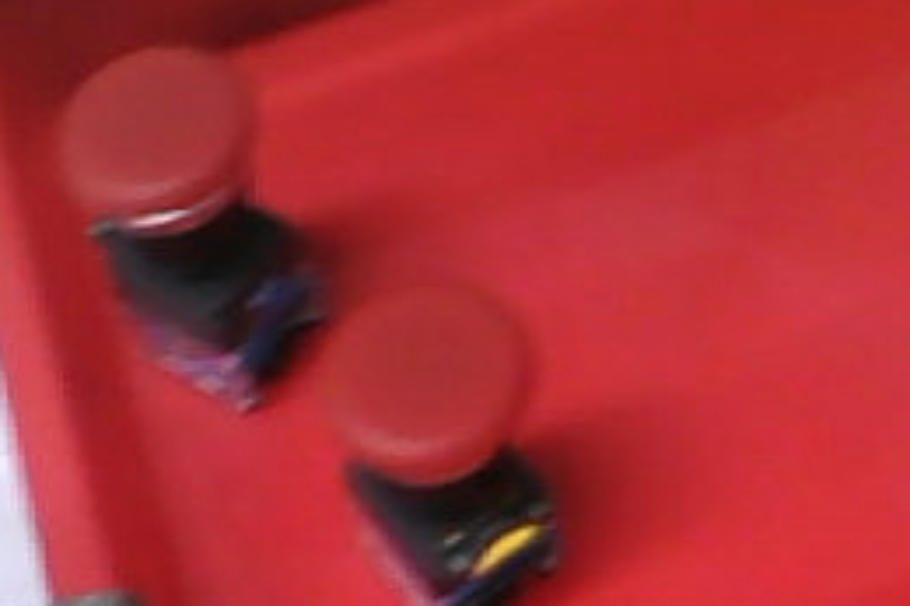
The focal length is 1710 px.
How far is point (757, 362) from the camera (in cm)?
37.3
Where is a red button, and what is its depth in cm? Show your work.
Location: (428, 369)
Endpoints: (327, 387), (526, 387)
Span in the image = 526 - 327 = 199 px
True span: about 3.4 cm
Distance from the camera = focal length * true span / span in the image = 1710 * 3.4 / 199 = 29.2 cm
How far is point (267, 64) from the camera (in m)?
0.42
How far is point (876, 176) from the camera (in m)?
0.39
